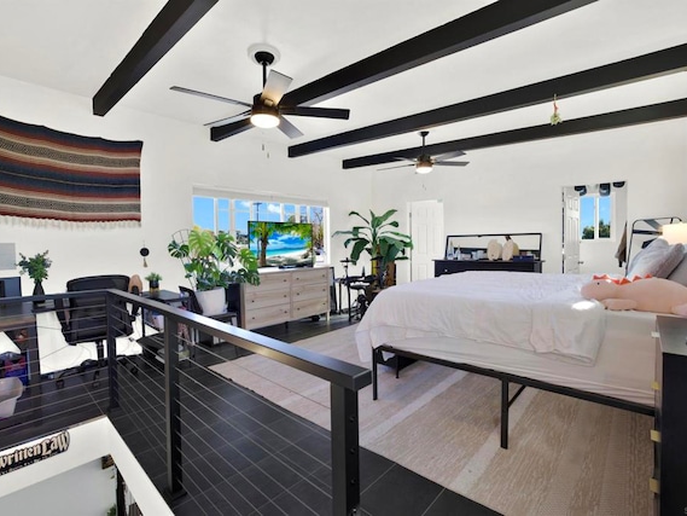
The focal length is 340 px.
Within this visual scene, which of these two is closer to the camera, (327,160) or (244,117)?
(244,117)

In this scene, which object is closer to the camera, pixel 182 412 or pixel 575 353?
pixel 575 353

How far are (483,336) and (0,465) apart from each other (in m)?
3.14

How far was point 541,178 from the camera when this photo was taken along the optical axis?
5.04 meters

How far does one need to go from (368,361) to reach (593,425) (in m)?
1.65

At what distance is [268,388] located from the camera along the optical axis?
3.00 meters

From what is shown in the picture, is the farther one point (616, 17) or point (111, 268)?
point (111, 268)

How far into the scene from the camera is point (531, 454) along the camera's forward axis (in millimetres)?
1934

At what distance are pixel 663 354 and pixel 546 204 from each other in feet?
15.2

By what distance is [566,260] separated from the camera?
15.9 ft

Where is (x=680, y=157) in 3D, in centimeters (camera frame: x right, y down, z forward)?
(412, -122, 400)

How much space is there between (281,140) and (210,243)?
203 cm

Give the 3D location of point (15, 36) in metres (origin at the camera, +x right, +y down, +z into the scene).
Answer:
(-2.33, -1.57, 2.55)

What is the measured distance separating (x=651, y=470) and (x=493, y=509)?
38.3 inches

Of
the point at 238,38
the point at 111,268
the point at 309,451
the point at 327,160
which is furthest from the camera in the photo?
the point at 327,160

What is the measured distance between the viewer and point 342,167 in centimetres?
643

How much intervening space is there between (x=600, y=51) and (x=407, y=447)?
10.6 ft

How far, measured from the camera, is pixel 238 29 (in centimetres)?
240

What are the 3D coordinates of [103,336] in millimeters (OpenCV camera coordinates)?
(-2170, 713, 3221)

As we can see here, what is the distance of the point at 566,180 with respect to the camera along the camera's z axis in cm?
481

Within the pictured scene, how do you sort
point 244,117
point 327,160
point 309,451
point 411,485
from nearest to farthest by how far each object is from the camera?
point 411,485, point 309,451, point 244,117, point 327,160

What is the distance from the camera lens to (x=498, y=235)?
216 inches

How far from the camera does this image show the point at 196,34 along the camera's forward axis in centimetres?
246
